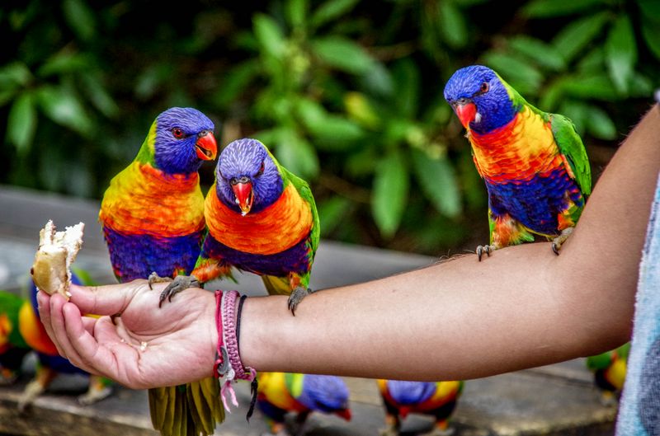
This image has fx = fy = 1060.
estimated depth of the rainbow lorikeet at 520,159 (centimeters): 78.5
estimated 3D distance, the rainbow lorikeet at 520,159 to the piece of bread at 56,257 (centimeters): 35.0
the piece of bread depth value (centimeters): 77.5
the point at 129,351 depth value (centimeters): 83.9
